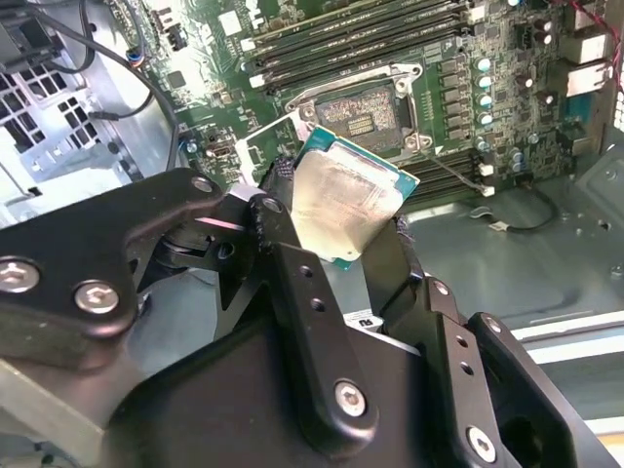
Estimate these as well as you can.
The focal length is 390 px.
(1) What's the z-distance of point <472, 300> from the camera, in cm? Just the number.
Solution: 25.4
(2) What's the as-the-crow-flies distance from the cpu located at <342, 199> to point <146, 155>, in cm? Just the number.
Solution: 24.8
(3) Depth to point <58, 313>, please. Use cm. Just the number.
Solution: 5.5
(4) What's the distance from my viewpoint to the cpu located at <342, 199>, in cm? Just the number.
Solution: 14.5
